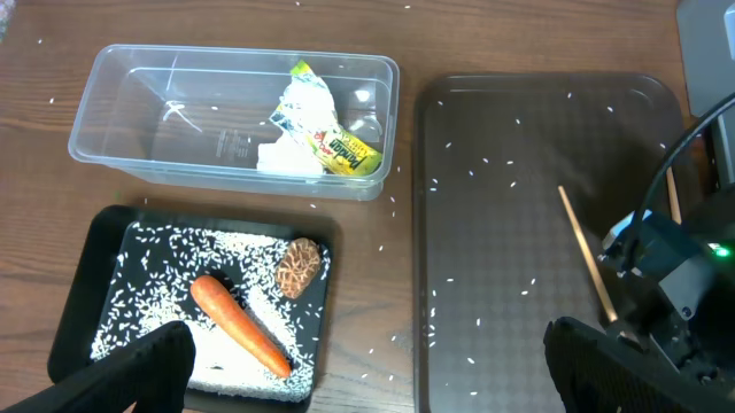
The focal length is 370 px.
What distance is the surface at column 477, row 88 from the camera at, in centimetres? 44.9 centimetres
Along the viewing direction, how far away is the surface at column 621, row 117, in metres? 0.428 metres
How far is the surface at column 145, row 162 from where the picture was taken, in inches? 14.2 inches
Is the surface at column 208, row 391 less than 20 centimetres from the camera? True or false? False
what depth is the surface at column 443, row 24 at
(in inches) 18.9 inches
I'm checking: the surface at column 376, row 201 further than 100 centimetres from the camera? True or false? False
